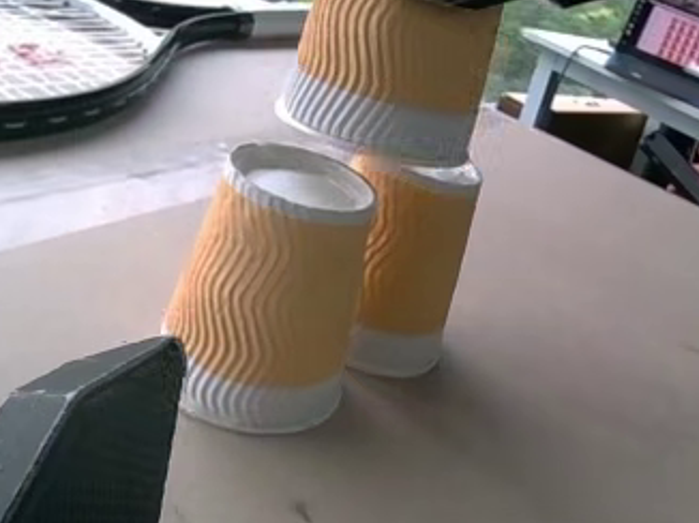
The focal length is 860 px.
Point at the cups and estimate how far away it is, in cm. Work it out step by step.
Location: (266, 292)
Endpoints: (238, 432), (292, 147)
Size in pixels = √((292 − 238)² + (432 − 147)²) = 290 px
Physical size ≈ 10.0 cm
Depth = focal length × physical size / size in pixels = 860 × 10.0 / 290 = 29.7 cm
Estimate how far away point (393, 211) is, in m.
0.325
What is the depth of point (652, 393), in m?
0.419
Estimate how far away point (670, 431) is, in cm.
39.1
